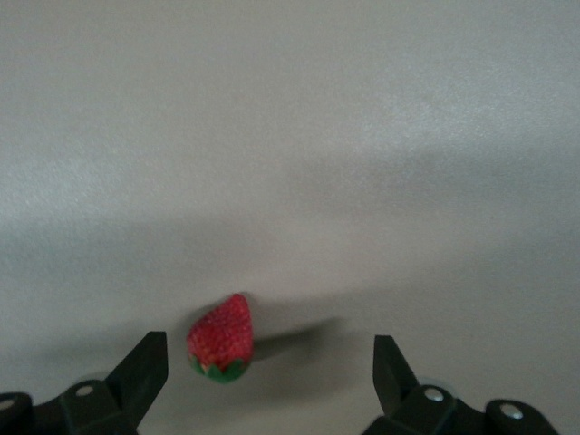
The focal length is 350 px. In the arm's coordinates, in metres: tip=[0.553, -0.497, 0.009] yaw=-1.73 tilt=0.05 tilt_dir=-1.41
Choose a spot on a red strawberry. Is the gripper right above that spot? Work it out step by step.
Red strawberry: at (220, 339)
Where the gripper would land: (271, 342)
Gap right in the image ≈ -0.022 m
Gap up in the image ≈ 0.012 m
Image right, in the arm's axes = (cos(yaw), sin(yaw)) = (cos(-1.73), sin(-1.73)) = (-0.159, -0.987)
Image up, in the arm's axes = (-sin(yaw), cos(yaw)) = (0.987, -0.159)
Move = gap right * image right + gap up * image up = -0.022 * (-0.159, -0.987) + 0.012 * (0.987, -0.159) = (0.015, 0.020) m
New position = tip + move = (0.553, -0.497) + (0.015, 0.020) = (0.568, -0.477) m
Distance to move = sqrt(0.015^2 + 0.020^2) = 0.025 m
Lined up (within 0.02 m)? 0.025 >= 0.02, so no
